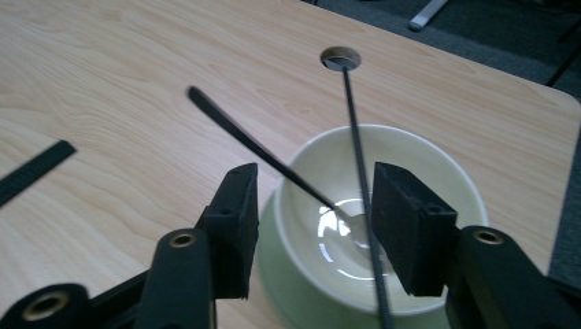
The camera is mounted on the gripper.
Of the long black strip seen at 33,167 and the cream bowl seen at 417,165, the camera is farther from the long black strip.
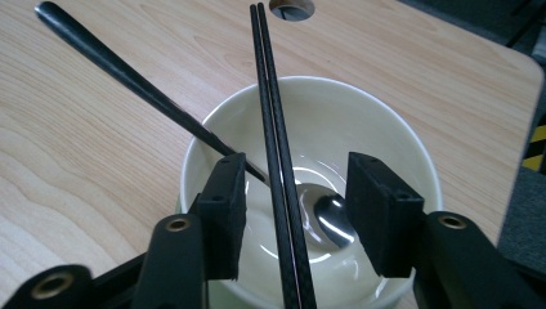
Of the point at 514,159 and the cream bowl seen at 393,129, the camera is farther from the point at 514,159.
